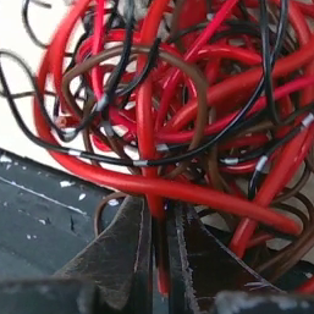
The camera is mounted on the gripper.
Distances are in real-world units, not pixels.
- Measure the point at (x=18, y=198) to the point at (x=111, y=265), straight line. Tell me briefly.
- Straight line: 12.4 centimetres.
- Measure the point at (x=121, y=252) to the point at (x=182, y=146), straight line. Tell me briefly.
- Straight line: 2.5 centimetres.
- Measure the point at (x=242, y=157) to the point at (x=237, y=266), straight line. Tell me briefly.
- Straight line: 2.6 centimetres.
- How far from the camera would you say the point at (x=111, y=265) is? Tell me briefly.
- Its depth is about 8.8 centimetres.
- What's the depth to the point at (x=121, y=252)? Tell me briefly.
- Approximately 9.4 centimetres.
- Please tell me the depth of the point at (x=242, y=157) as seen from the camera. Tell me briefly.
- I'd estimate 10.4 centimetres.
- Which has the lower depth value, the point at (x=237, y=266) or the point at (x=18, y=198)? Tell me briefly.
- The point at (x=237, y=266), by the look of it.
